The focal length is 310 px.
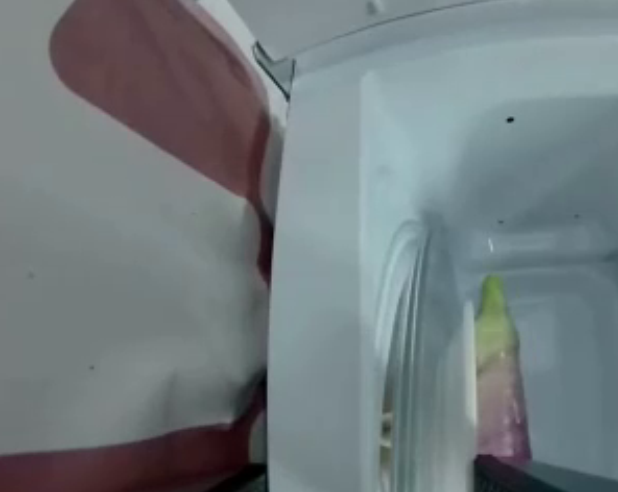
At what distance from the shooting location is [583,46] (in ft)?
0.227

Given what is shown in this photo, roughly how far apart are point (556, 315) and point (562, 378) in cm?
6.1

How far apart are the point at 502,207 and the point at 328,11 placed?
174 mm

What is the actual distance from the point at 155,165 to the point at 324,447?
84mm

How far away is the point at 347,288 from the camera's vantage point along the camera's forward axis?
0.077 meters

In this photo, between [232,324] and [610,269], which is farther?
[610,269]

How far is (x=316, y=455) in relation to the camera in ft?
0.215

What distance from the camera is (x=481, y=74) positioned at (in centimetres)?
9.1

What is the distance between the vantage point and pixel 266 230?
0.382ft

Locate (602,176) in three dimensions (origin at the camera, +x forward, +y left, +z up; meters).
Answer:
(0.139, -0.168, 0.050)

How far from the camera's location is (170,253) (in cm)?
8.4

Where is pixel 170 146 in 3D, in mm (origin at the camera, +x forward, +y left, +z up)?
(88, 39, 28)

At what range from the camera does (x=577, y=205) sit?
0.175 m

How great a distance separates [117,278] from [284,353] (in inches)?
1.74

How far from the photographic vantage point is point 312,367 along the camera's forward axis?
7.3cm

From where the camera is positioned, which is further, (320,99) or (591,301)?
(591,301)
